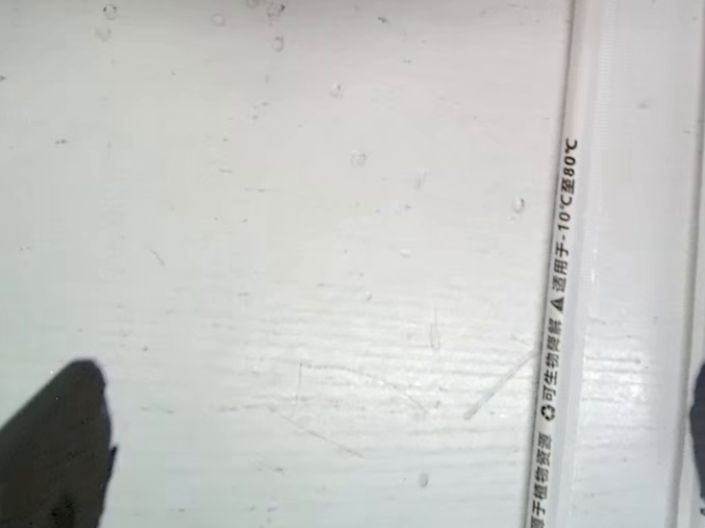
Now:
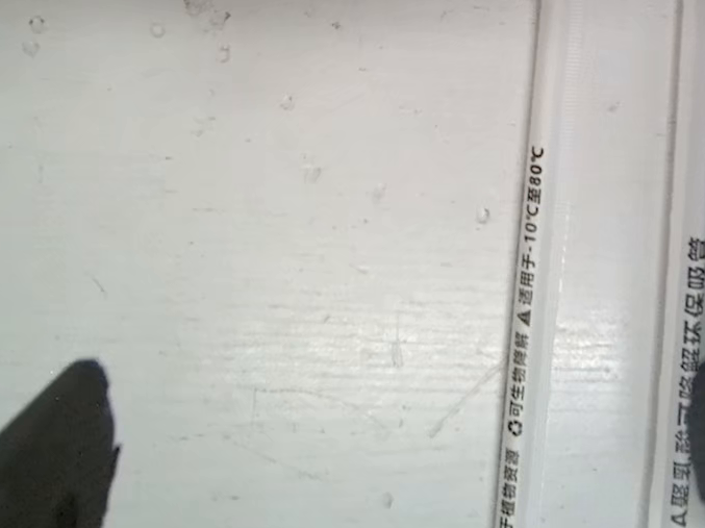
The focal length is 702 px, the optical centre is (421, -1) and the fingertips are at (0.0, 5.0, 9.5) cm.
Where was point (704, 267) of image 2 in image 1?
out of view
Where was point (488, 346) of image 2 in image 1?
[522, 332]
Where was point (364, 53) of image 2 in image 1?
[409, 46]
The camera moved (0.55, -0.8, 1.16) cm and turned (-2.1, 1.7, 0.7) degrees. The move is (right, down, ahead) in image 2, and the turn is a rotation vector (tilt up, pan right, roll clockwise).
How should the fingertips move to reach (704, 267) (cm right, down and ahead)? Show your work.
In image 1: out of view, so can't triangulate
Depth by eye ≈ 20.0 cm
Right of the camera ≈ 8.1 cm
Down from the camera ≈ 7.2 cm
From the fingertips = (right, down, depth) - fingertips = (8.1, 7.2, 20.0) - (0.0, 5.0, 9.5) = (8.1, 2.2, 10.5) cm
Would closing now pinch that exact spot? no
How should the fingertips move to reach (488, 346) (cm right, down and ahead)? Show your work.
In image 1: (522, 332)
Lens distortion: small
With the camera's turn undone = (522, 332) rotated by (2.1, -1.7, -0.7) degrees = (503, 299)
Shift in y = 299 - 346 = -47 px
Pixels from centre = 299 - (-1) = 300 px
Depth = (focal length × move down - pixels from centre × move ahead) / shift = (702 × (-0.8) - 300 × 1.16) / (-47) = (-561.6 - 348) / (-47) = -909.6 / (-47) = 19.4 cm
Right of the camera ≈ 1.9 cm
Down from the camera ≈ 9.0 cm
From the fingertips = (right, down, depth) - fingertips = (1.9, 9.0, 19.4) - (0.0, 5.0, 9.5) = (1.9, 4.0, 9.9) cm
Would closing now pinch that exact spot? no
